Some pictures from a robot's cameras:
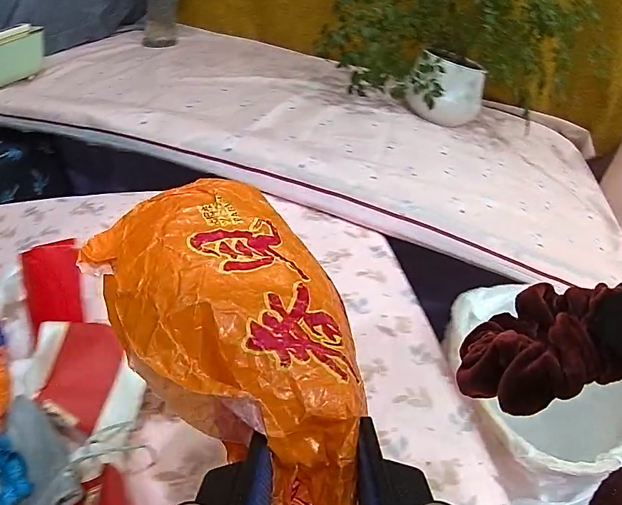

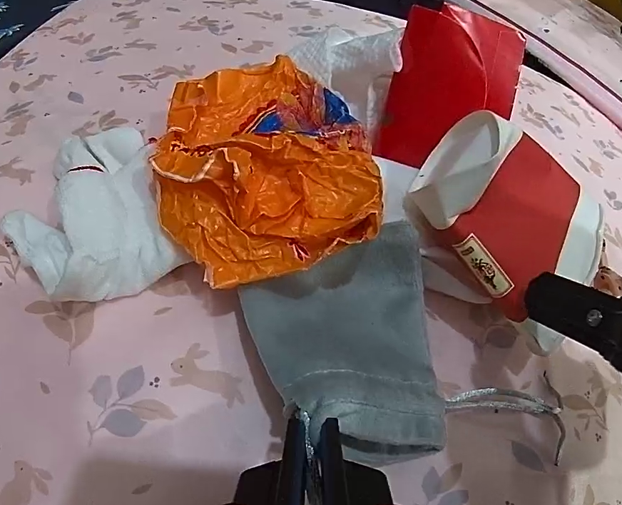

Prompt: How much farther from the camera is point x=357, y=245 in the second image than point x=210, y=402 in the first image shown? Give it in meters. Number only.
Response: 0.058

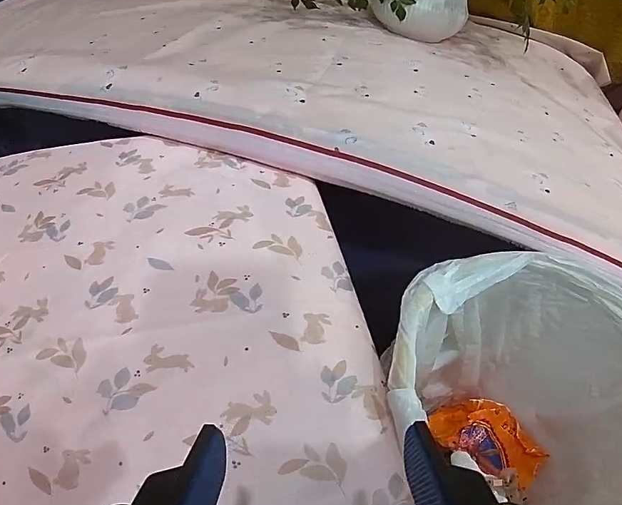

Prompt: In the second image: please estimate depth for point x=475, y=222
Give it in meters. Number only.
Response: 0.157

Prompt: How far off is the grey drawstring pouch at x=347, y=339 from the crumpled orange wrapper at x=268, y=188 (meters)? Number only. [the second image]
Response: 0.061

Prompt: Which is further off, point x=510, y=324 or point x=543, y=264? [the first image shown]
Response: point x=543, y=264

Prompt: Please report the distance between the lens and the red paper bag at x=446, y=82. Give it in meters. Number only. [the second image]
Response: 0.190

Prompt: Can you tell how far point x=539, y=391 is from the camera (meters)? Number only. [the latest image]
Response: 0.384

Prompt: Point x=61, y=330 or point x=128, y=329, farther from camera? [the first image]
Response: point x=61, y=330

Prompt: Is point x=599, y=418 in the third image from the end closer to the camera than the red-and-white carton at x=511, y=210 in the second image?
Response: No.

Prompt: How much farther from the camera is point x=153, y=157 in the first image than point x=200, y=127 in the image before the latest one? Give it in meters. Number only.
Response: 0.384

